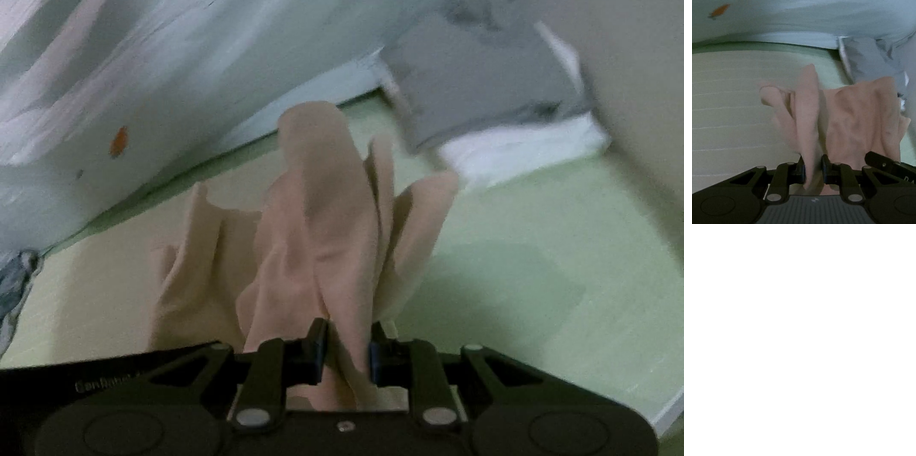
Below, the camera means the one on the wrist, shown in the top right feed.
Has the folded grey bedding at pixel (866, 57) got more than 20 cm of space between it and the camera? Yes
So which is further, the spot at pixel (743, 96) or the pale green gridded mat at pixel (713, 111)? spot at pixel (743, 96)
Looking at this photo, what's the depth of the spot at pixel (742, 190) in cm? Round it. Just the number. 6
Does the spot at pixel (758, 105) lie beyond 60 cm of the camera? No
